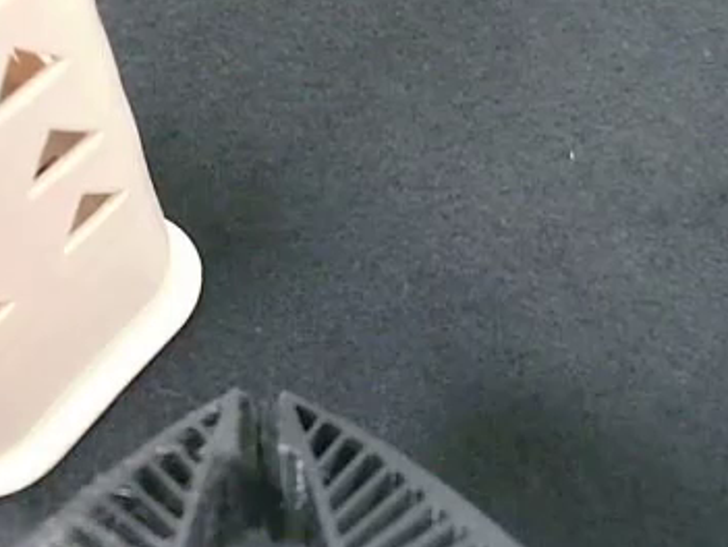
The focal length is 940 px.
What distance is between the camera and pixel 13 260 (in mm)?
142

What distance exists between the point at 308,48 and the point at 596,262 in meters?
0.087

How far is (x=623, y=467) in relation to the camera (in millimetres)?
173

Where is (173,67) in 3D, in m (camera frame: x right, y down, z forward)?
(-0.046, -0.050, 0.226)

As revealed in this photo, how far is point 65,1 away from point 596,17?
144mm

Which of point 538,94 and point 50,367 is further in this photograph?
point 538,94

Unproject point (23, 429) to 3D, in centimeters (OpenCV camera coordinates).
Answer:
(-6.2, 2.8, 16.9)

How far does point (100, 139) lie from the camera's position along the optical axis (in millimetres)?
145

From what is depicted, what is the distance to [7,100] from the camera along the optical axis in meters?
0.125

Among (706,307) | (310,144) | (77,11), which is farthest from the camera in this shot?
(310,144)

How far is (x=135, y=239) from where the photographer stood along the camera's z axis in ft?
0.549

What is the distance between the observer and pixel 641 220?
20.0cm

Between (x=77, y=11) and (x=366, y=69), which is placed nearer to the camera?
(x=77, y=11)

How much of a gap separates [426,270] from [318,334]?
0.087ft

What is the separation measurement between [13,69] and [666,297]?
0.426 ft

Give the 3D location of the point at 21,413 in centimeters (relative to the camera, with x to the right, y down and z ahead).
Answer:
(-6.1, 2.5, 16.5)

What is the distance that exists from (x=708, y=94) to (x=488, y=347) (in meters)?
0.083

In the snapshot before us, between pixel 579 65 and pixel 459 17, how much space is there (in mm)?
31

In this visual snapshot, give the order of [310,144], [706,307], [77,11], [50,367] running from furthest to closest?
1. [310,144]
2. [706,307]
3. [50,367]
4. [77,11]

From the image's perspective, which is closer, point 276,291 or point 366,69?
point 276,291

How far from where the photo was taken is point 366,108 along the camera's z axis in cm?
21.8

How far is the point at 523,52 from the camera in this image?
8.86 inches

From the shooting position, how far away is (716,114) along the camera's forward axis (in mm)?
214
